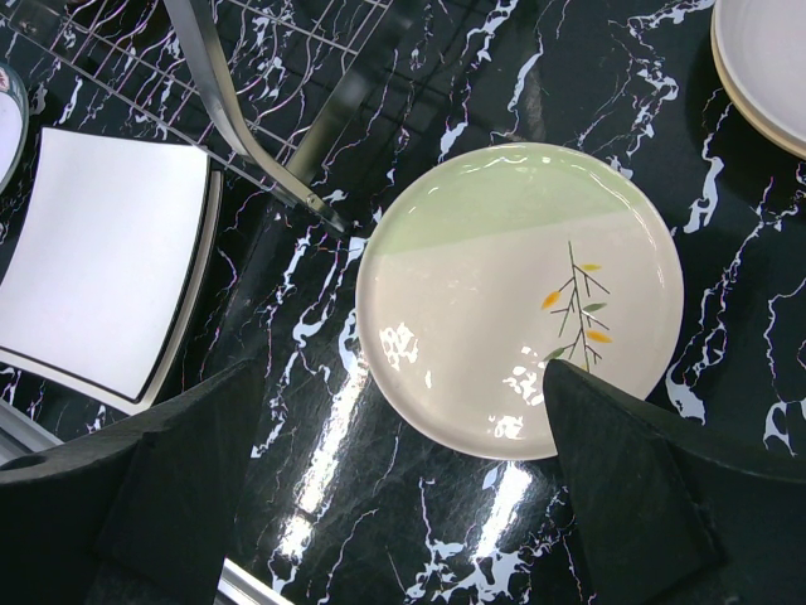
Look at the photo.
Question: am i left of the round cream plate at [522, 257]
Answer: yes

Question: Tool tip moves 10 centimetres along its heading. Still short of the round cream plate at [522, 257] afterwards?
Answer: yes

